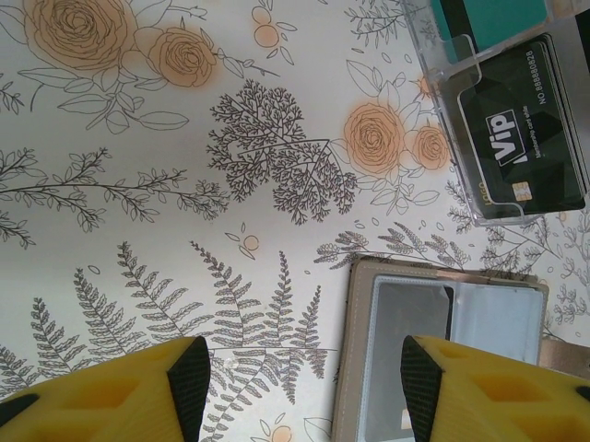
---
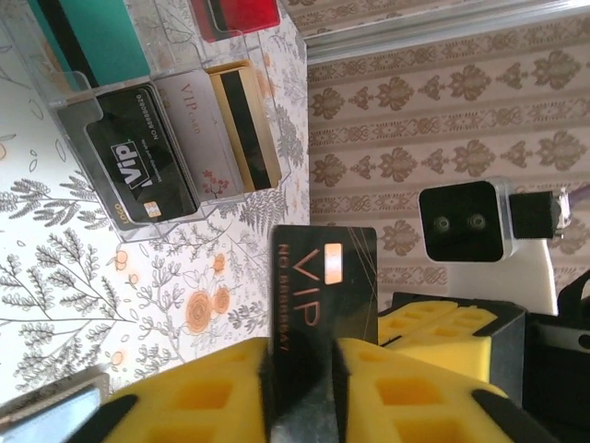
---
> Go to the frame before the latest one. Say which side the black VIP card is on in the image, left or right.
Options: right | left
right
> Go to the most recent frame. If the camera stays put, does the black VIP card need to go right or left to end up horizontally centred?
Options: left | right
right
